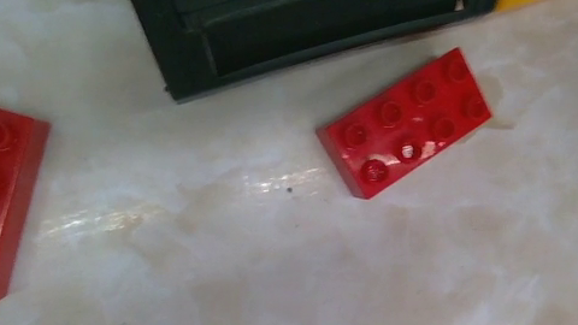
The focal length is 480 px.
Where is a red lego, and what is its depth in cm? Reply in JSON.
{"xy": [399, 130], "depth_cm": 18.2}
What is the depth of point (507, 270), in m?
0.226
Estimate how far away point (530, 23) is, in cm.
21.4
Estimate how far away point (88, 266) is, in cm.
17.3
